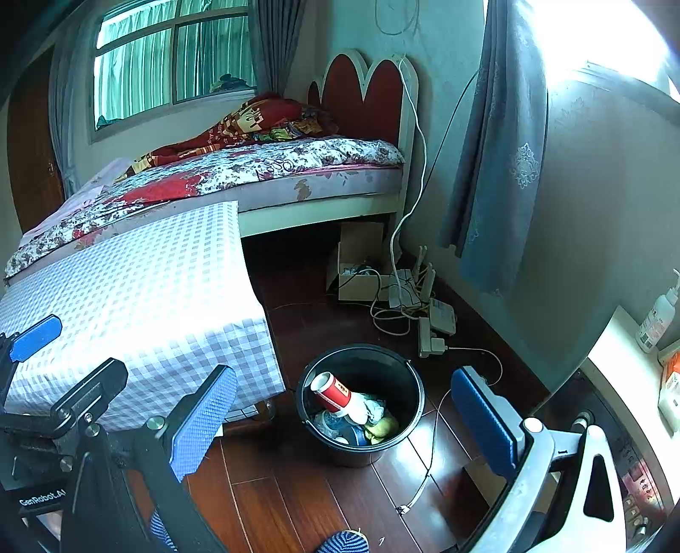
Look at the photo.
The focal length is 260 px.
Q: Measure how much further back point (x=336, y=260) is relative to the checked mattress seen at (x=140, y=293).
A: 686 millimetres
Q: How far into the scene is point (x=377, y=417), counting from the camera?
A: 518 millimetres
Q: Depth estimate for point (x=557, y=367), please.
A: 559 millimetres
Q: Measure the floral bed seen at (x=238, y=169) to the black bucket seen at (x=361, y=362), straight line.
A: 703 millimetres
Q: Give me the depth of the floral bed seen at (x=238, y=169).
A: 746 millimetres
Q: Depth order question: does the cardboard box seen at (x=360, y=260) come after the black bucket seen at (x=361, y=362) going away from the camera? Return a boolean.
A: true
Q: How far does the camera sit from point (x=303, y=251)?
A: 1301 millimetres
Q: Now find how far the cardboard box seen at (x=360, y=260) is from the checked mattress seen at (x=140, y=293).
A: 942 millimetres
